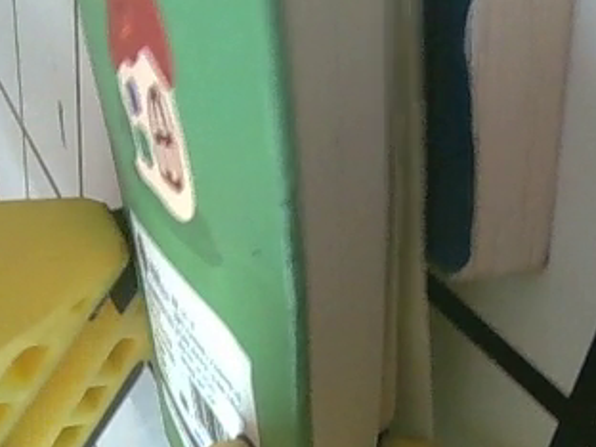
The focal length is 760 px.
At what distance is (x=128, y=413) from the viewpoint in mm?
259

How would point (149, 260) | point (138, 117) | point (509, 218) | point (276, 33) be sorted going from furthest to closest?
point (149, 260) > point (138, 117) > point (509, 218) > point (276, 33)

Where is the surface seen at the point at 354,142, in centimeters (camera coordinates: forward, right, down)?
(6.3, 0.5, -0.7)

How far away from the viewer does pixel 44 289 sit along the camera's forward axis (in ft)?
0.435

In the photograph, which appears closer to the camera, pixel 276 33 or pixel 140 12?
pixel 276 33

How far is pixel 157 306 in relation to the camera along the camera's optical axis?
132mm

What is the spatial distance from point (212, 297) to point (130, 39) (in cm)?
3.6

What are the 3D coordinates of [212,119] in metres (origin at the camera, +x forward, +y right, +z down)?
(0.075, -0.008, -0.010)

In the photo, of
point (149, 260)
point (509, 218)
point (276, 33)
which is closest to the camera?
point (276, 33)

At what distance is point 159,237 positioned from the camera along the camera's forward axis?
11.4 cm

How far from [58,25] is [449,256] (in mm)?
215

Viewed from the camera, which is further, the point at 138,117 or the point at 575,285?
the point at 138,117

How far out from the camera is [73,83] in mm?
253

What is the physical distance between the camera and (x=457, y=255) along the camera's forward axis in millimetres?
80

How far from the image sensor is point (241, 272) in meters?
0.078

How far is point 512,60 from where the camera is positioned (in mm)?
73

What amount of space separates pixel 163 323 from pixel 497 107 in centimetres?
7.7

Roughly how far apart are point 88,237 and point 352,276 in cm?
8.6

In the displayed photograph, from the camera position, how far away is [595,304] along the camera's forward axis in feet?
0.252

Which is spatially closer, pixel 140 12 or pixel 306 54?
pixel 306 54

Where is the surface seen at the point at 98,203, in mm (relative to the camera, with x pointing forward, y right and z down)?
(147, -39, -4)
